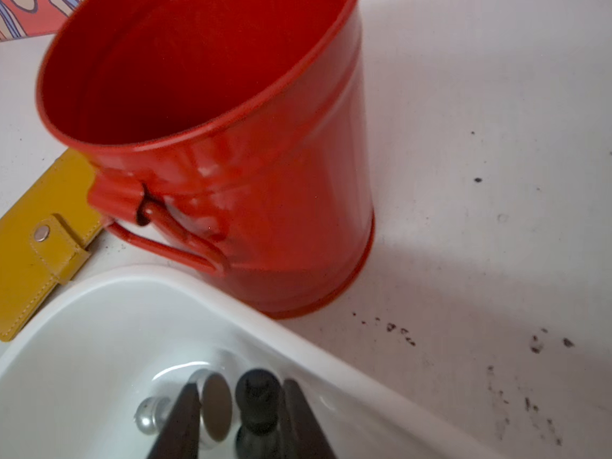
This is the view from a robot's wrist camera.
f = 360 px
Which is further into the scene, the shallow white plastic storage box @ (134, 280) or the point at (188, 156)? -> Looks like the shallow white plastic storage box @ (134, 280).
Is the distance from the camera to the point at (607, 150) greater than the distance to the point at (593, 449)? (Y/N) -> Y.
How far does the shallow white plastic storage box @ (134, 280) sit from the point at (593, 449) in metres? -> Around 0.155m, point to point.
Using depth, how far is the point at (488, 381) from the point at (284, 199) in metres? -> About 0.104m apart.
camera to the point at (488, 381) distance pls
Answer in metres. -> 0.149m, roughly.
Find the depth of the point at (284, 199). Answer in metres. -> 0.098m from the camera.
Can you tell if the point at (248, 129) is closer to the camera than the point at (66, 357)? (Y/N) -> Y.
